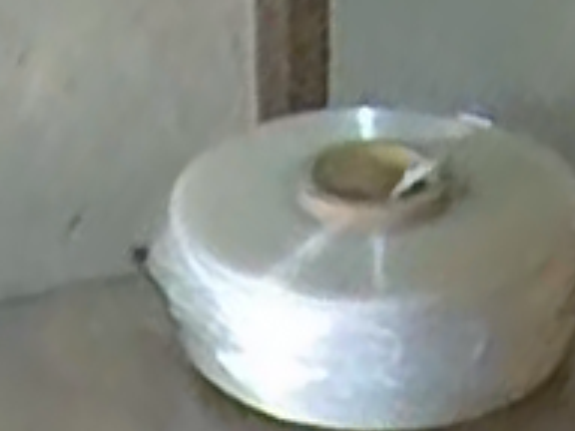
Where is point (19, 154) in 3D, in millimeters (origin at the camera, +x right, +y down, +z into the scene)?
(-186, -43, 1261)

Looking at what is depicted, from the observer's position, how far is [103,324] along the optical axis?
1.169m

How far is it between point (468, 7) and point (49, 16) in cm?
38.7

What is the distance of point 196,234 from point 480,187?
170mm

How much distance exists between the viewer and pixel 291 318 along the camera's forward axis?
103.1 centimetres

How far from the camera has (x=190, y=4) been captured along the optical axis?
48.13 inches

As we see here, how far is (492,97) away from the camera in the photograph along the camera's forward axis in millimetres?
1535

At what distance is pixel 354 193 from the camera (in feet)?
3.669

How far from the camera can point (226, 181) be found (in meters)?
1.162

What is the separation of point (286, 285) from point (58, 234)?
0.972ft

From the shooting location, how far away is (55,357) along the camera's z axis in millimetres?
1097

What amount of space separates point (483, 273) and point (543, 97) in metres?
0.468

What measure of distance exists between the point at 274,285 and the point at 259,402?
0.079 m

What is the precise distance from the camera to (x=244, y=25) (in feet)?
4.019

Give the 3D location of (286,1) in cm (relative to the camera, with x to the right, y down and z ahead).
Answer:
(-0.1, -14.3, 121.4)

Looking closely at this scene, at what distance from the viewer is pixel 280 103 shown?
1.233 meters

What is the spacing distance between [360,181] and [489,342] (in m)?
0.136

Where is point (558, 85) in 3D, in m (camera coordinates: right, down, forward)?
(0.219, -0.106, 1.491)
